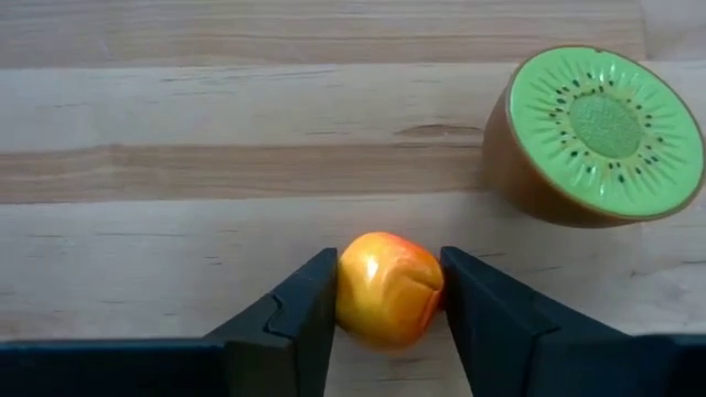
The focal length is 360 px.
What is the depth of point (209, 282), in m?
0.110
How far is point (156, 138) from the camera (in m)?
0.114
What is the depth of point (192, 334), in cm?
10.8
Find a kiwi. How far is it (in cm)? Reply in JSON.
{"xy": [594, 141], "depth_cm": 8.4}
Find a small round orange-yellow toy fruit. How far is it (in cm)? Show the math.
Position in the image: (391, 275)
Opposite edges: (360, 340), (409, 241)
Apparent size = √((409 - 360)² + (340 - 241)²) = 110 px
Real size ≈ 2.8 cm
Distance = focal length × real size / apparent size = 360 × 2.8 / 110 = 9.2 cm
